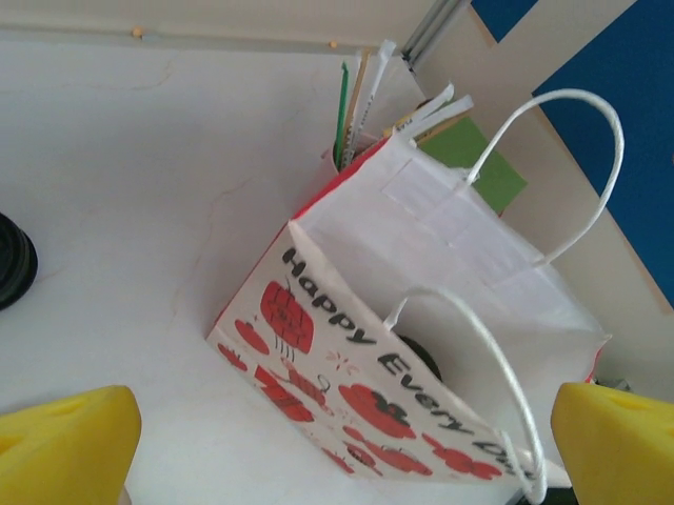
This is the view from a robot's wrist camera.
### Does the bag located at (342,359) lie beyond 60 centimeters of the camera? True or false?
false

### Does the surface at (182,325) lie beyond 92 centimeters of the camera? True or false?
false

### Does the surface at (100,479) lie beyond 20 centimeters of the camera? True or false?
false

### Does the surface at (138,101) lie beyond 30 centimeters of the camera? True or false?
true

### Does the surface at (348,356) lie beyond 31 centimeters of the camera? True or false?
false

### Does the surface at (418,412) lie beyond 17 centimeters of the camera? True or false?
true

